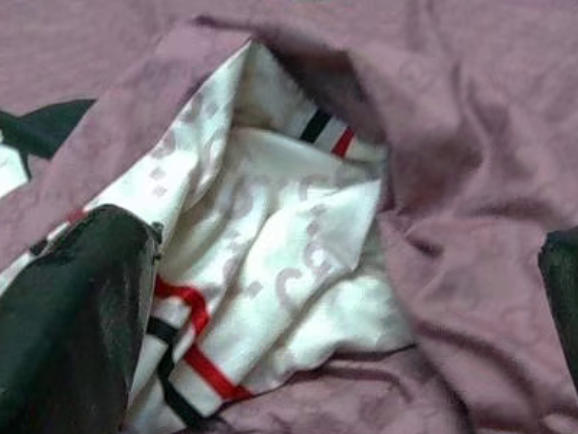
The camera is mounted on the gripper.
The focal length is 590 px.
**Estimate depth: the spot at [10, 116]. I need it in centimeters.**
39.1 cm

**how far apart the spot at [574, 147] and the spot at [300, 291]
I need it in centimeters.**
12.7 cm

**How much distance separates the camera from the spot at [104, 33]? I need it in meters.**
0.503 m

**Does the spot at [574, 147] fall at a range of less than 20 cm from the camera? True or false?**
False

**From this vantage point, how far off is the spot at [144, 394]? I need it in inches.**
8.1 in

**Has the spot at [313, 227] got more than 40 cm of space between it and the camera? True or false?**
False

